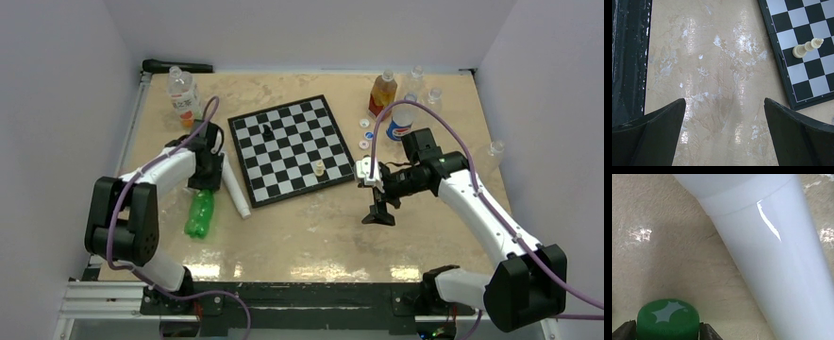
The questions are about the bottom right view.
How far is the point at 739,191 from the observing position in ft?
0.303

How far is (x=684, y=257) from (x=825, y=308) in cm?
7.0

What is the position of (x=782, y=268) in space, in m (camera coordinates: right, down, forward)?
(0.022, 0.004, 0.108)

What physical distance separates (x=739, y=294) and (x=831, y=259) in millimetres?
49

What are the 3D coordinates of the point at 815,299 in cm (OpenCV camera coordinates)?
(3.7, 1.7, 11.7)

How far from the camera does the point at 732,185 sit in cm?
9.1

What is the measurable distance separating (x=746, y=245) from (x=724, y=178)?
0.027 metres

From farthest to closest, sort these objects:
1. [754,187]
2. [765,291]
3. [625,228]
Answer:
[625,228], [765,291], [754,187]

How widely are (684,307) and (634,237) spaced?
44mm

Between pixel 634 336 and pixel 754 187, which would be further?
pixel 634 336

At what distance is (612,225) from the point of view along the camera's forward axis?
136 mm

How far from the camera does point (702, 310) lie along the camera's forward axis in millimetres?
157

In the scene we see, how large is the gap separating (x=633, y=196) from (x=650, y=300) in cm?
5.9

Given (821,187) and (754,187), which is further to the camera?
(821,187)

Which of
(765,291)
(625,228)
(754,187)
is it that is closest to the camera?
(754,187)

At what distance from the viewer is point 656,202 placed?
0.133 m

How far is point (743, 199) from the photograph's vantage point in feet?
0.308

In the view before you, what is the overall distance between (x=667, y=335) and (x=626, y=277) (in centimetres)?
4.6

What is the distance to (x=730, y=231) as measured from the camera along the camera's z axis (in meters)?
0.104

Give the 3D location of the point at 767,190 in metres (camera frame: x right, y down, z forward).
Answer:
(0.014, -0.021, 0.094)

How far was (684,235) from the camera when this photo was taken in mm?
140

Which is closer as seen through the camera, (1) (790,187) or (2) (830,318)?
(1) (790,187)

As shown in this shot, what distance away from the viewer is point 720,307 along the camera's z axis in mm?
157
